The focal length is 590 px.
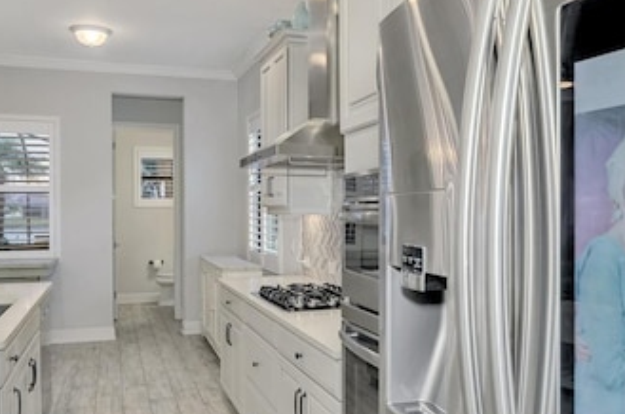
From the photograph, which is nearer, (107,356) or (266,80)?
(266,80)

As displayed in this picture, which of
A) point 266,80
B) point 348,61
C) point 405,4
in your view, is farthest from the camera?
point 266,80

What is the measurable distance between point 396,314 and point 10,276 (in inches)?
194

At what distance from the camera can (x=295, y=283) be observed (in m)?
3.96

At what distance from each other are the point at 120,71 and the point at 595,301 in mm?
6077

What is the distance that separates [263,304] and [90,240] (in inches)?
142

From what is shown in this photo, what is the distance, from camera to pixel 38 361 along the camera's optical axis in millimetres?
3183

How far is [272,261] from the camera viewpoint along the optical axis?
5107mm

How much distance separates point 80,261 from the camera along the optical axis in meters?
6.08

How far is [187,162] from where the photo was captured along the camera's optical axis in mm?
6426

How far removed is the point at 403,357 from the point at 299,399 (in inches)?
49.2

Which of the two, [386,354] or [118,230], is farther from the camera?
[118,230]

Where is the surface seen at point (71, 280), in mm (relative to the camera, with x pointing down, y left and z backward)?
(755, 2489, -6026)

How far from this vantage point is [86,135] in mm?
6082

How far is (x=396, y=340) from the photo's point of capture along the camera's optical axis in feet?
4.58

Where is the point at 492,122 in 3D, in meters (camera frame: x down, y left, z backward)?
(-0.13, -0.27, -0.89)

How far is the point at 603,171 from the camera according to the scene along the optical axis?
0.80 meters

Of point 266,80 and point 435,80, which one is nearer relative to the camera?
point 435,80

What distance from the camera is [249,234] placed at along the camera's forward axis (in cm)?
612

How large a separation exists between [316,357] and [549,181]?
1616 mm

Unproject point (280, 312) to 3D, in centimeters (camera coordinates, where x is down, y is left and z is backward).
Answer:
(52, 16, -290)

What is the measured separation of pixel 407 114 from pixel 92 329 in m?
5.61

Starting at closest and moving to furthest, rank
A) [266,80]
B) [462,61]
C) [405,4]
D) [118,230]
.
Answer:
[462,61], [405,4], [266,80], [118,230]
